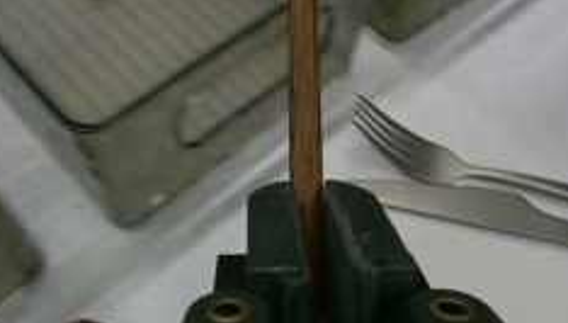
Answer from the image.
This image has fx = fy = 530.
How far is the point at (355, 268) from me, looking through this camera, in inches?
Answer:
3.0 in or so.
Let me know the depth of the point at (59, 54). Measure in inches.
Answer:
Roughly 10.7 in.
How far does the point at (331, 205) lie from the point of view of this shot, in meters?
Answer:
I'd estimate 0.092 m.
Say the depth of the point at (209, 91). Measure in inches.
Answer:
About 7.6 in.
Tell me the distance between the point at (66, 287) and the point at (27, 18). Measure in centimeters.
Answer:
Roughly 15.7 cm in a straight line.
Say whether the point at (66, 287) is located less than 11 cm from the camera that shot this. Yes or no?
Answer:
no
